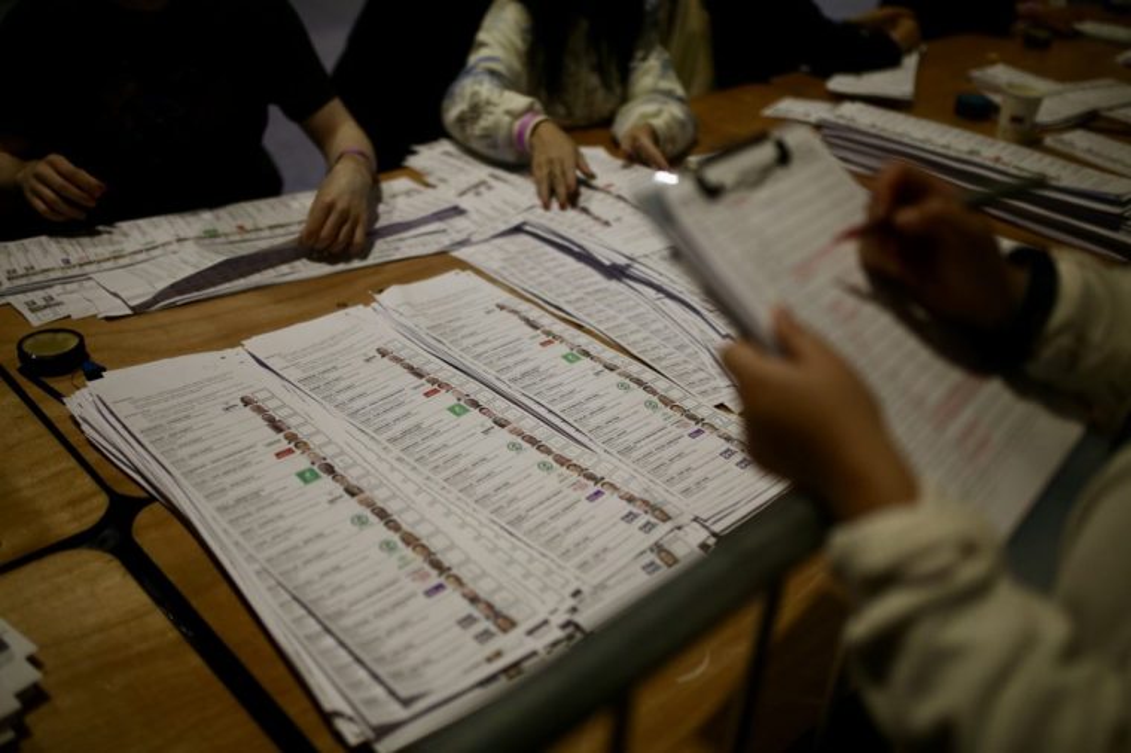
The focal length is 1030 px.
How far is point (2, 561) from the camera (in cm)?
87.2
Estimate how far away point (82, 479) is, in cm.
96.5
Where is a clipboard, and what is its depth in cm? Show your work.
Pixel: (738, 218)
Opposite edges: (700, 280), (816, 134)
Span in pixels = sqrt((816 - 700)**2 + (280 - 134)**2) = 186 px
True span ~ 12.5 cm
Depth = focal length * true span / span in pixels = 1030 * 12.5 / 186 = 69.2 cm
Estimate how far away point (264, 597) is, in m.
0.834
